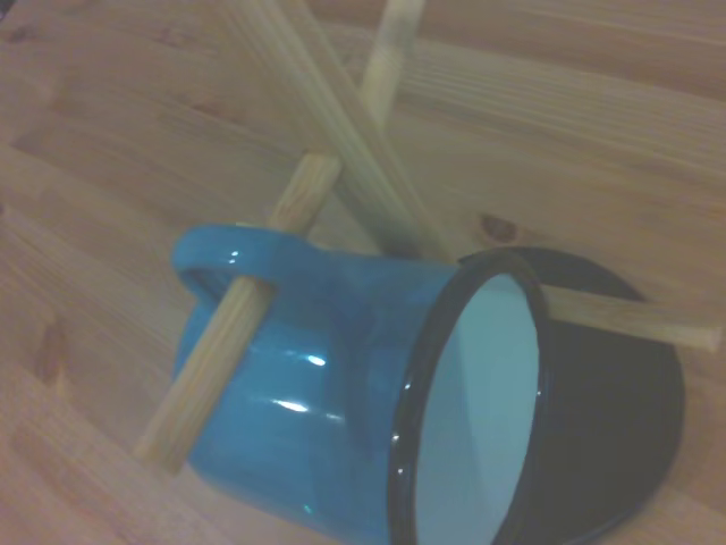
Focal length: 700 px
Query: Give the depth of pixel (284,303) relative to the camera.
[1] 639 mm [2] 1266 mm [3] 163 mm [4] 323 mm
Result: [3] 163 mm
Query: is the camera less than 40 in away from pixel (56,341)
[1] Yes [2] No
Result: [1] Yes
